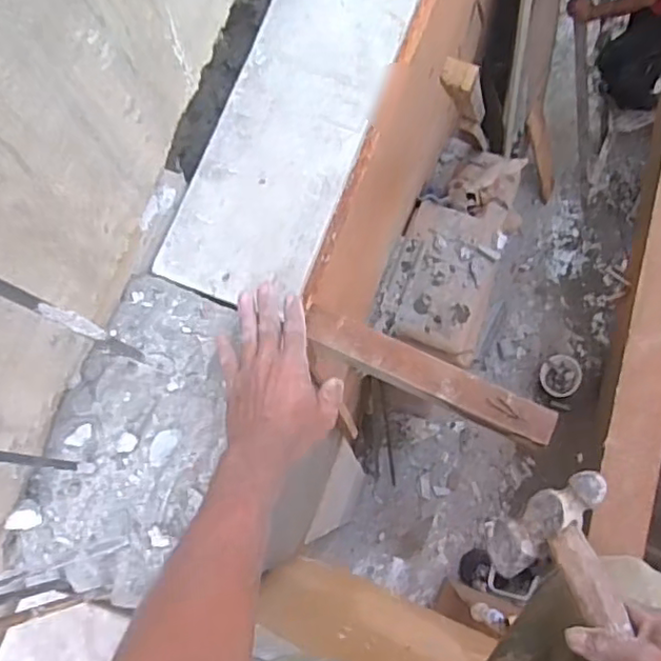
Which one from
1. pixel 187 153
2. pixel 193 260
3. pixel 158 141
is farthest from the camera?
pixel 187 153

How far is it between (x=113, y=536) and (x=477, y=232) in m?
2.345

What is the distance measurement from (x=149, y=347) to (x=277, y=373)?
0.173 meters

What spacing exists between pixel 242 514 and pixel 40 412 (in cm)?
21.8

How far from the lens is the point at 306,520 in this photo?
54.72 inches

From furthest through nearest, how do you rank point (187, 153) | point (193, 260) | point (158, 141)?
point (187, 153)
point (193, 260)
point (158, 141)

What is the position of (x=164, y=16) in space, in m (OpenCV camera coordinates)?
(-0.128, -0.249, 0.578)

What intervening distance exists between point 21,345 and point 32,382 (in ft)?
0.137

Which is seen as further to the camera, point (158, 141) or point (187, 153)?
point (187, 153)

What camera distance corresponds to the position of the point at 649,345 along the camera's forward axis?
2.200ft

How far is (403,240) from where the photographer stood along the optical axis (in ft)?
8.886

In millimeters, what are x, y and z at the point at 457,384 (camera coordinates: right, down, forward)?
(142, 63, 689)

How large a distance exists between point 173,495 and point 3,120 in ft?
1.122

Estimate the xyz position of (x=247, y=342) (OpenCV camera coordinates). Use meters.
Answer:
(-0.068, 0.016, 0.590)

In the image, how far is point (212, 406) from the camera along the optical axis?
0.645 m

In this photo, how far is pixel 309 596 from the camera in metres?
1.302

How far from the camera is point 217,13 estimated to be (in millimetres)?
661

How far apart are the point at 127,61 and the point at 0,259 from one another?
7.36 inches

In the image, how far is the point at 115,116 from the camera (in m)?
0.551

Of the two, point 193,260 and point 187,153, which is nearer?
point 193,260

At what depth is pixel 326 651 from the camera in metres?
0.986

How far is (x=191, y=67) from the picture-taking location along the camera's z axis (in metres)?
0.642
